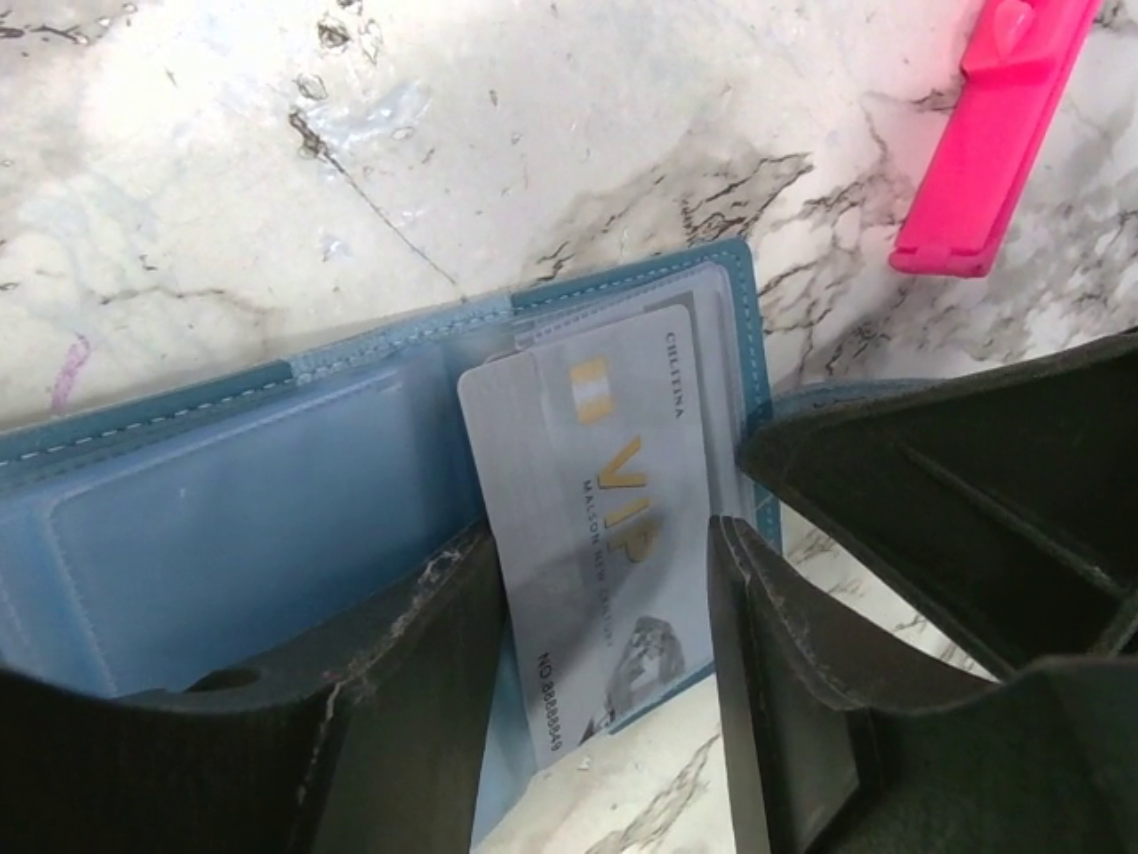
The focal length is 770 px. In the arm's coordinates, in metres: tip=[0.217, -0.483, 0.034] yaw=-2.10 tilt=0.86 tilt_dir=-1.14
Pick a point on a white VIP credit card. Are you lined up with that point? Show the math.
White VIP credit card: pixel (580, 410)
Where the gripper would land if it went straight down: (594, 525)
Offset right in the picture ~ -0.002 m
Offset up in the picture ~ 0.024 m
Picture right, in the arm's axes = (cos(yaw), sin(yaw)) = (cos(-2.10), sin(-2.10)) = (-0.505, -0.863)
Picture up, in the arm's axes = (-sin(yaw), cos(yaw)) = (0.863, -0.505)
Move = offset right * picture right + offset up * picture up = -0.002 * (-0.505, -0.863) + 0.024 * (0.863, -0.505) = (0.022, -0.010) m
Target = tip + move = (0.217, -0.483) + (0.022, -0.010) = (0.239, -0.493) m
Length of the move = sqrt(0.022**2 + (-0.010)**2) = 0.024 m
Lined up (within 0.02 m)? 0.024 >= 0.02, so no
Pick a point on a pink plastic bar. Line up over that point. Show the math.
Pink plastic bar: pixel (957, 194)
Where the gripper would land if it went straight down: (594, 525)
Offset right in the picture ~ 0.105 m
Offset up in the picture ~ 0.070 m
Picture right, in the arm's axes = (cos(yaw), sin(yaw)) = (cos(-2.10), sin(-2.10)) = (-0.505, -0.863)
Picture up, in the arm's axes = (-sin(yaw), cos(yaw)) = (0.863, -0.505)
Move = offset right * picture right + offset up * picture up = 0.105 * (-0.505, -0.863) + 0.070 * (0.863, -0.505) = (0.007, -0.126) m
Target = tip + move = (0.217, -0.483) + (0.007, -0.126) = (0.224, -0.609) m
Length of the move = sqrt(0.007**2 + (-0.126)**2) = 0.126 m
Lined up to begin with (within 0.02 m)? 0.126 >= 0.02, so no
